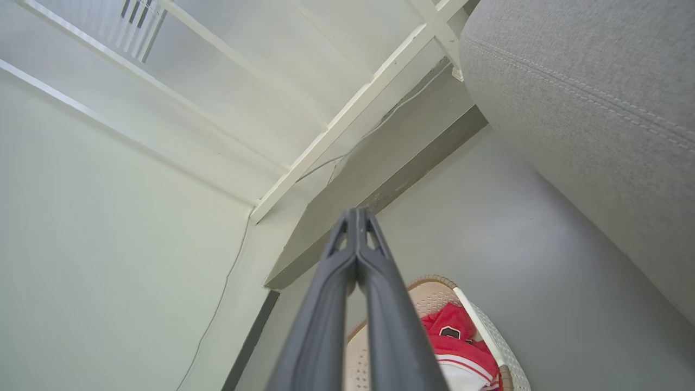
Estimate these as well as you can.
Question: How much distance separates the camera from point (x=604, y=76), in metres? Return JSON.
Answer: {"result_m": 0.178}

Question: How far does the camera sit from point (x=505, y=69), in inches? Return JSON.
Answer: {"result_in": 11.0}

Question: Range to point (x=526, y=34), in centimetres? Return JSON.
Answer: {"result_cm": 25.0}

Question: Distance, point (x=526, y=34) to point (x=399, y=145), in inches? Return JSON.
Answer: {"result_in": 20.6}

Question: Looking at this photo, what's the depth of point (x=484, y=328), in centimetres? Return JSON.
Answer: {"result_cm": 29.8}

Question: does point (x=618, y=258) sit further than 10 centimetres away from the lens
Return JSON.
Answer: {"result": true}

